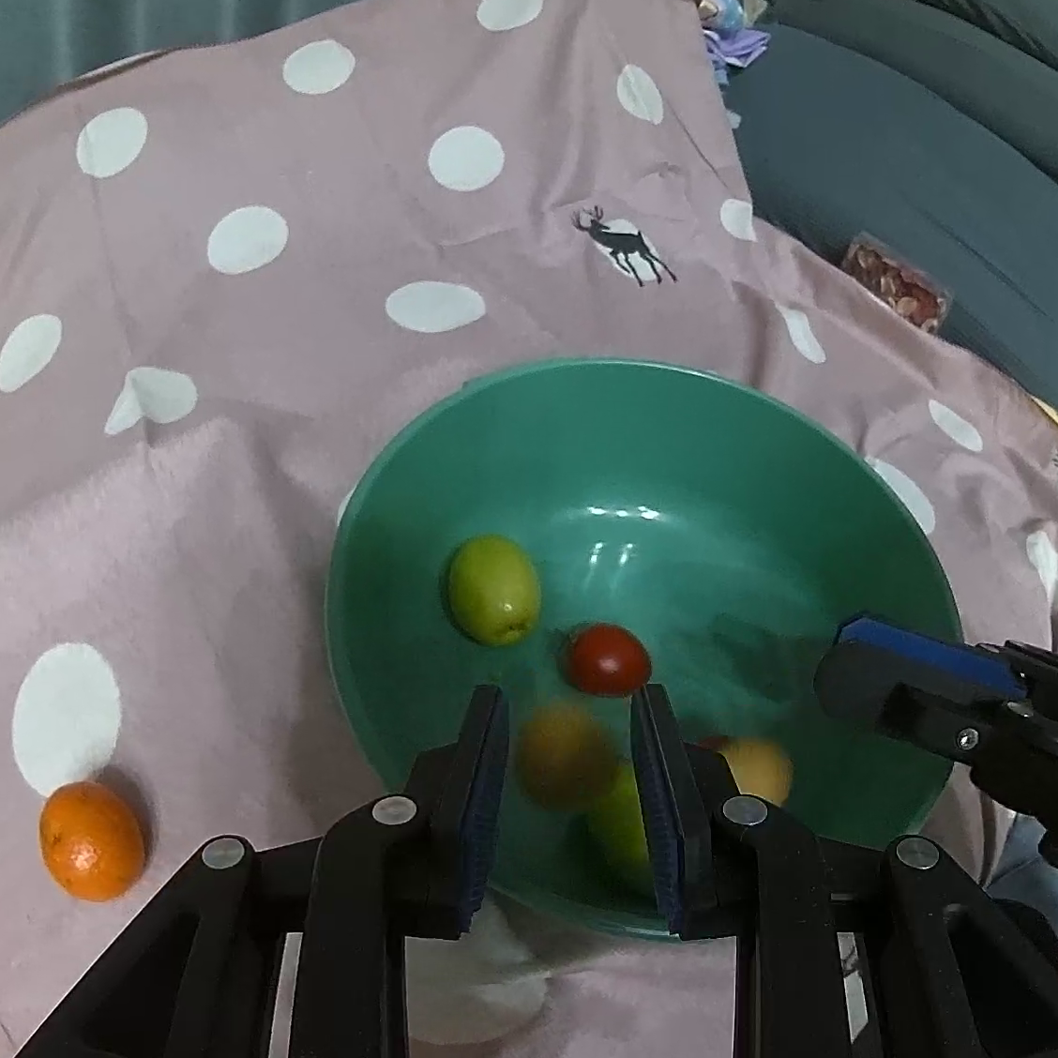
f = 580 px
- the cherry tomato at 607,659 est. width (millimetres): 32
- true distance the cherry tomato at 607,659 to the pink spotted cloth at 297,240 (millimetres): 406
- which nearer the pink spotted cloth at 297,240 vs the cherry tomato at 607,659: cherry tomato
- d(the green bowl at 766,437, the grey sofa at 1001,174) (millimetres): 653
